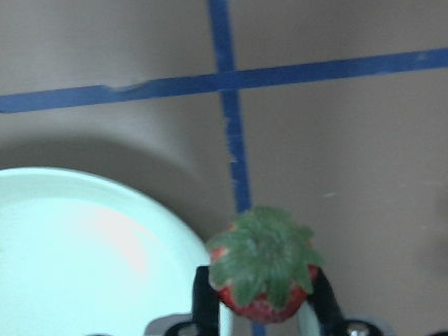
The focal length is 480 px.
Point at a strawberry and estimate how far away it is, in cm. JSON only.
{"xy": [264, 261], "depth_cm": 12.9}
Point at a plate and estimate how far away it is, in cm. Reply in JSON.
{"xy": [20, 262], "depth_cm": 29.0}
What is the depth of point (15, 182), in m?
0.256
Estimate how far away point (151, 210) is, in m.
0.259
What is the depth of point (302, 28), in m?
0.239
